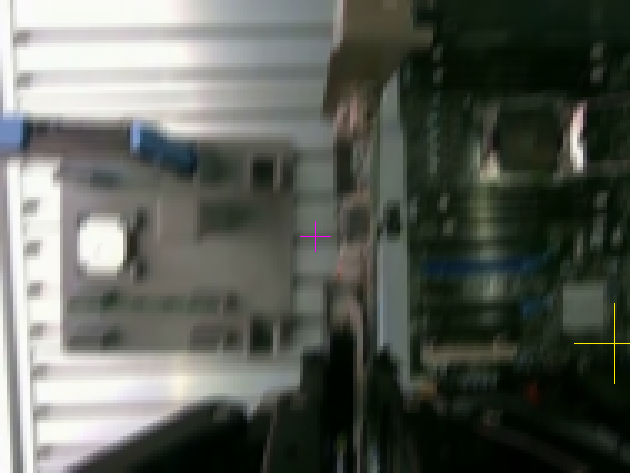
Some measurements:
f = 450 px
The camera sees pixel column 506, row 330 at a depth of 425mm.
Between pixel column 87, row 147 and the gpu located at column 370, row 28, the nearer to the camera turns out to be the gpu located at column 370, row 28.
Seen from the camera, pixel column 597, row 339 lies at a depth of 428mm.
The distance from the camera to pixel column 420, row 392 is 404mm.
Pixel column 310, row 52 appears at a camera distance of 431mm.
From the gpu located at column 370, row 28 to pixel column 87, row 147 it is 232mm.
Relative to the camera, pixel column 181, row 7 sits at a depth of 429mm.
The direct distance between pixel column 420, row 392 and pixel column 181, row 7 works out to 423mm.
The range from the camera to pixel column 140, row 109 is 434mm.
